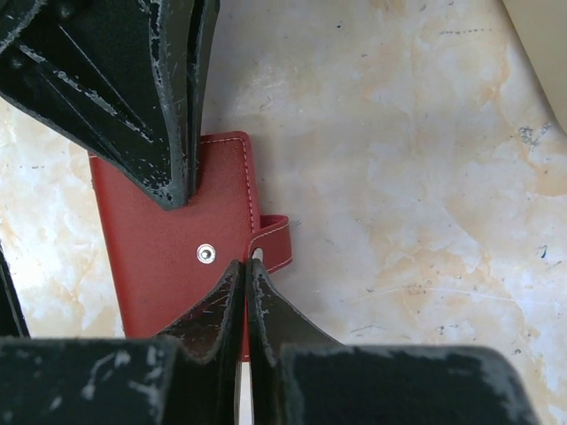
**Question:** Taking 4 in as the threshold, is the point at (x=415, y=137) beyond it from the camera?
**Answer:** Yes.

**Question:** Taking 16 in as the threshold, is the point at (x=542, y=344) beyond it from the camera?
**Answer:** No.

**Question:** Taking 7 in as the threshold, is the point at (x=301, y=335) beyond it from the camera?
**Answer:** No.

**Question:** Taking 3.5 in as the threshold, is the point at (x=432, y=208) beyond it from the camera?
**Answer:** Yes.

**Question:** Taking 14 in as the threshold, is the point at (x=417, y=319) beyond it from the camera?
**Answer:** No.

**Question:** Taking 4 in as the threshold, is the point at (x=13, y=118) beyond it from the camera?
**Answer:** Yes.

